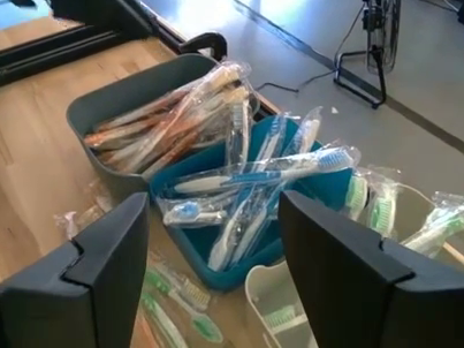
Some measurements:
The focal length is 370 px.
Q: From the tips of the fingers, how far is it to the toothbrush seen at (202,320)? No need to be exact.
A: Approx. 263 mm.
Q: left or right for the blue bin seen at (324,187)
A: Right.
Q: How far does the hand need to go straight ahead to be even with the grey bin seen at (147,84)? No need to be exact.
A: Approx. 378 mm.
Q: Hey, is the hand aimed at the grey bin seen at (147,84) to within about 40 mm?
A: No.
Q: Along the gripper's pointing direction, how far is the fingertip plane from the blue bin seen at (324,187)? No need to be exact.
A: Approx. 248 mm.
